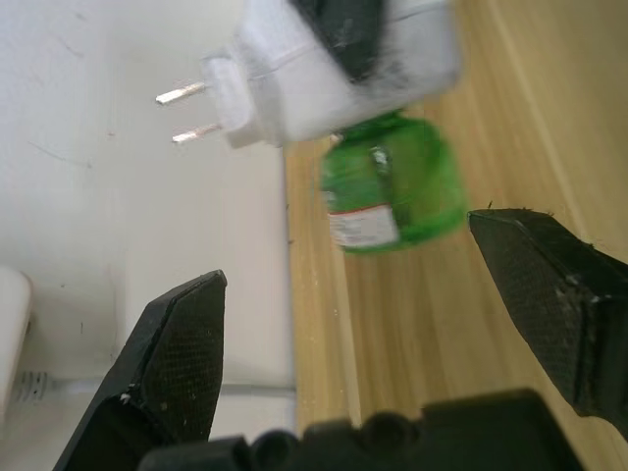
Question: More than 10cm between the camera and the point at 142,386? Answer yes or no.
Answer: no

Question: What distance separates the point at 381,336 from the camera? Use a full sentence.
Answer: The point at 381,336 is at a depth of 26.6cm.

Question: For the point at 479,155 and the point at 171,427, how much farther from the camera is the first? Use a full sentence.
Answer: The extra depth of the point at 479,155 over the point at 171,427 is 20.3cm.

Question: please estimate depth for the point at 333,426
Use a full sentence.
Answer: The camera sees the point at 333,426 at a depth of 6.4cm.

Question: At what distance from the camera does the point at 497,251 appear? Use a full sentence.
Answer: As far as I can tell, the point at 497,251 is 9.3cm from the camera.

Question: What is the depth value of the point at 144,340? Use a full sentence.
Answer: The estimated depth of the point at 144,340 from the camera is 7.3cm.

